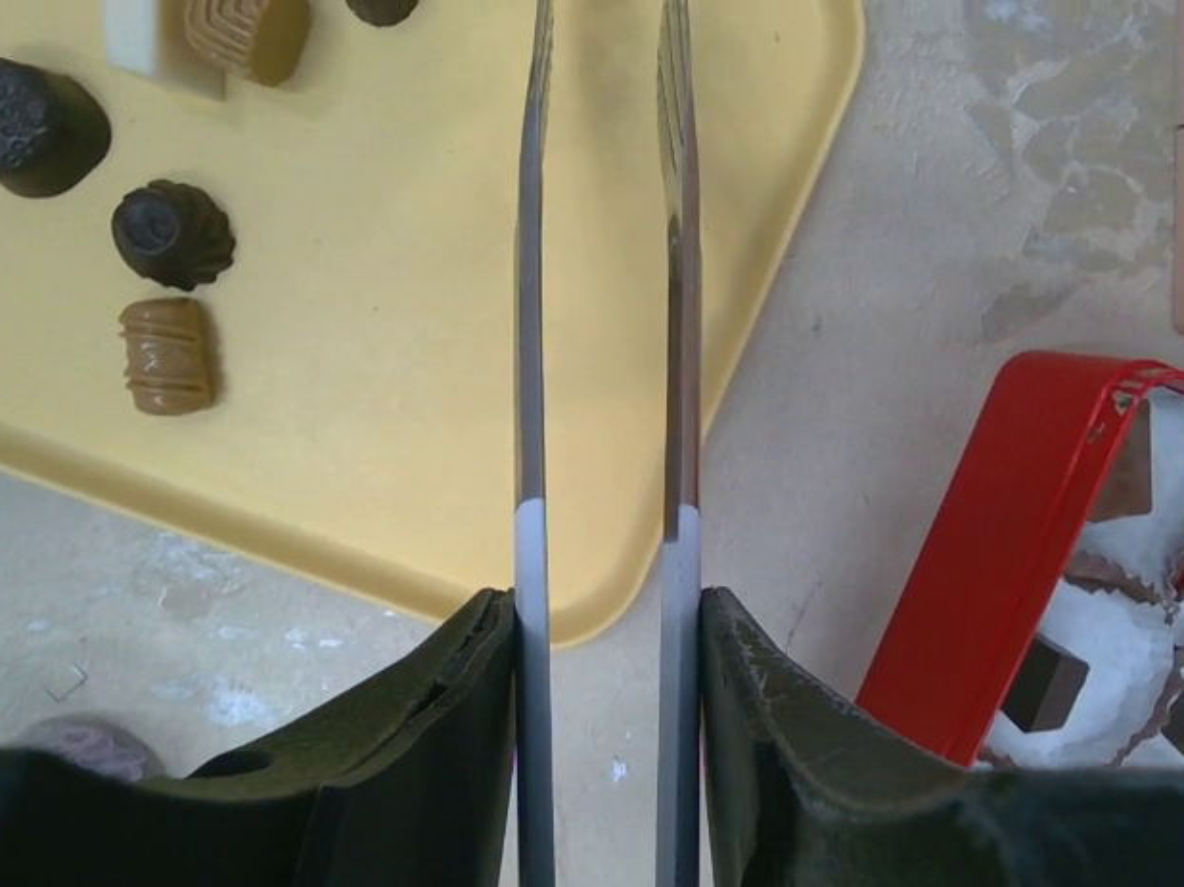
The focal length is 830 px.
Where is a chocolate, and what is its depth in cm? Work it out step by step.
Location: (41, 125)
Endpoints: (38, 68), (38, 196)
Size in the image = 196 - 68 = 128 px
Actual size ≈ 3.2 cm
Depth = focal length · actual size / size in the image = 830 · 3.2 / 128 = 20.8 cm
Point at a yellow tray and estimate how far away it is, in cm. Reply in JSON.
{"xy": [340, 470], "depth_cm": 24.4}
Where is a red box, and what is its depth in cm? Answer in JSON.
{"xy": [1050, 430], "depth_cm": 22.1}
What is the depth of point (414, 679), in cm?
9.7
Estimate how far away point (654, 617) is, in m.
0.263
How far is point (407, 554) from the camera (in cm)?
25.0
